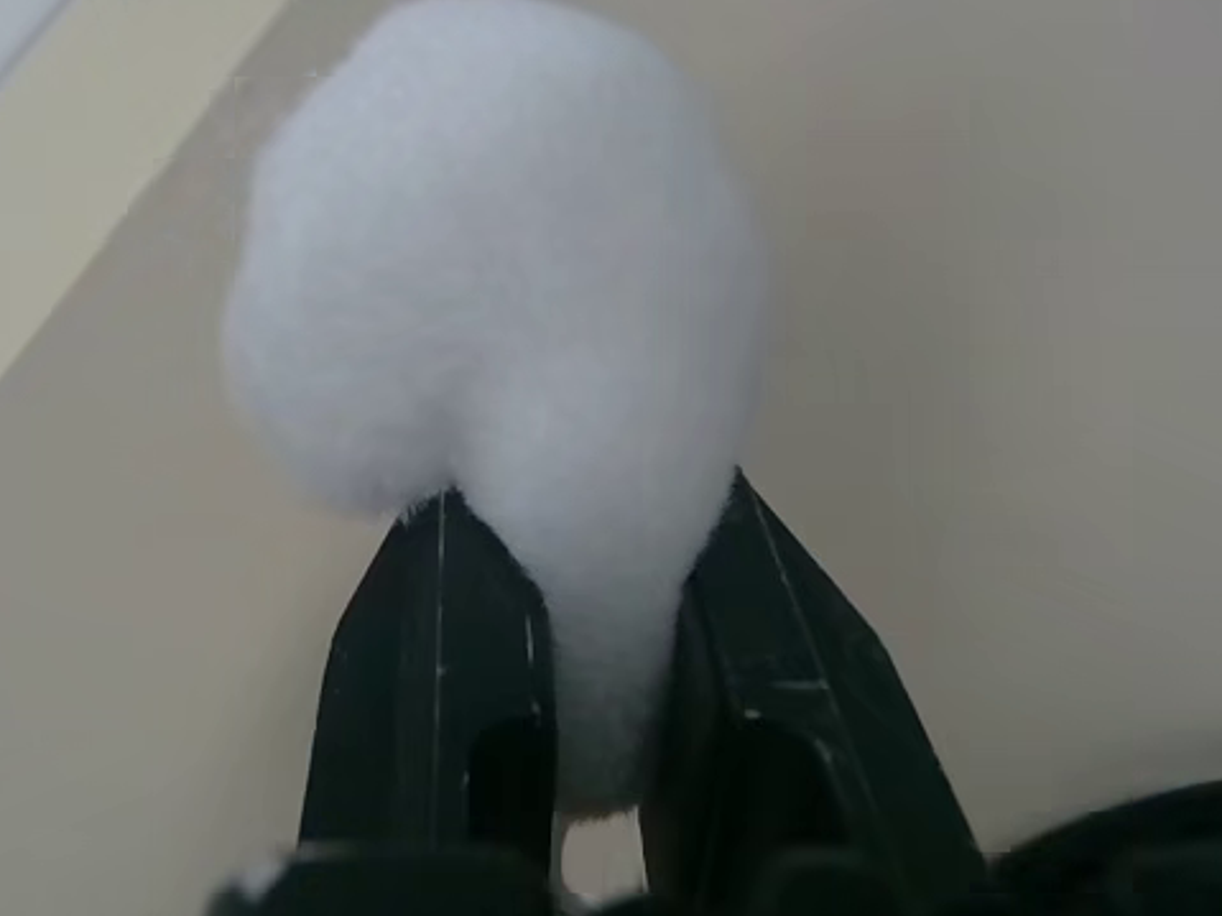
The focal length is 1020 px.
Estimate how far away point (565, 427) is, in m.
0.067
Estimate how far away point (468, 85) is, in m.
0.072
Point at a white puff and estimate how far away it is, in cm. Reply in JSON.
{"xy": [498, 287], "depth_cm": 7.0}
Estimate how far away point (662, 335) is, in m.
0.069
